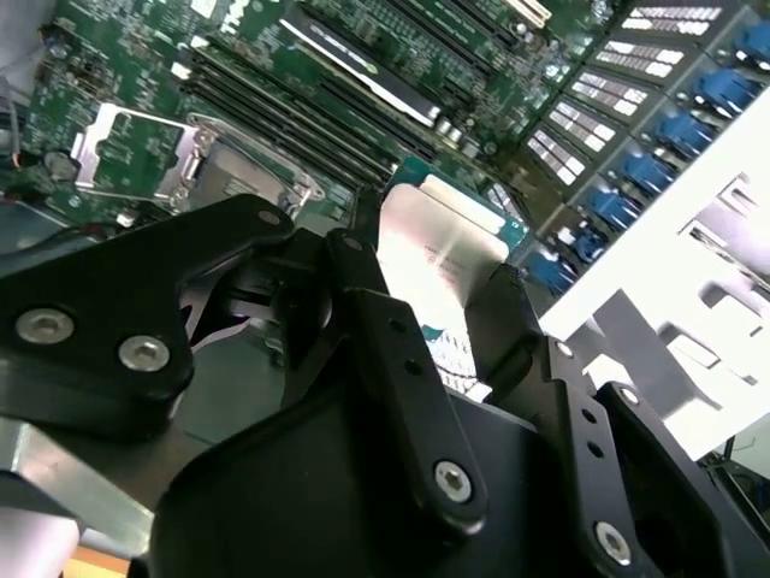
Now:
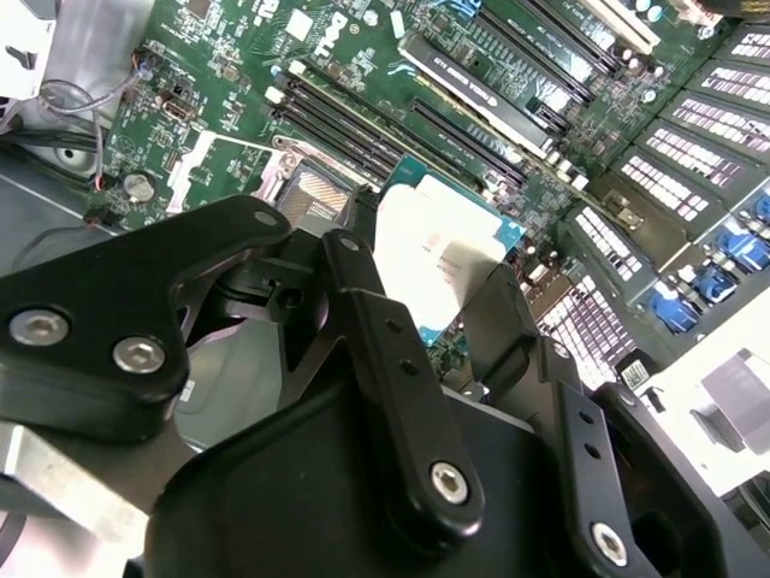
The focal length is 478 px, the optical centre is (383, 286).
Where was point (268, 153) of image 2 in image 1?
[181, 130]
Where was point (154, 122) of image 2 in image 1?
[71, 100]
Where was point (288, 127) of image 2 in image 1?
[201, 104]
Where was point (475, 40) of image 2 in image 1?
[376, 16]
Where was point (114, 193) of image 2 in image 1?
[38, 171]
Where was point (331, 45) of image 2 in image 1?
[236, 22]
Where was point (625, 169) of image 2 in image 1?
[530, 143]
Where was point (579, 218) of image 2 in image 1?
[490, 192]
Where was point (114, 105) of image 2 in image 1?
[29, 82]
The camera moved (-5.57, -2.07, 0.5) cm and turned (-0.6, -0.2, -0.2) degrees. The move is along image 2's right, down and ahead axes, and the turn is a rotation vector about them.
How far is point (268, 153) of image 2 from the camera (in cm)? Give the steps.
In image 1: (181, 130)
Lens distortion: small
Without the rotation = (181, 130) rotated by (0.6, 0.2, 0.2) degrees = (183, 124)
Parallax in x = 183 - 268 = -85 px
Pixels from centre = 183 - 383 = -200 px
Depth = (focal length * move right - pixels from centre * move ahead) / parallax = (478 * (-5.57) - (-200) * 0.5) / (-85) = (-2662.46 - (-100)) / (-85) = -2562.46 / (-85) = 30.1 cm
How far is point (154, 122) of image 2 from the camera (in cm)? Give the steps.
In image 1: (71, 100)
Lens distortion: small
Without the rotation = (71, 100) rotated by (0.6, 0.2, 0.2) degrees = (73, 94)
Parallax in x = 73 - 154 = -81 px
Pixels from centre = 73 - 383 = -310 px
Depth = (focal length * move right - pixels from centre * move ahead) / parallax = (478 * (-5.57) - (-310) * 0.5) / (-81) = (-2662.46 - (-155)) / (-81) = -2507.46 / (-81) = 31.0 cm
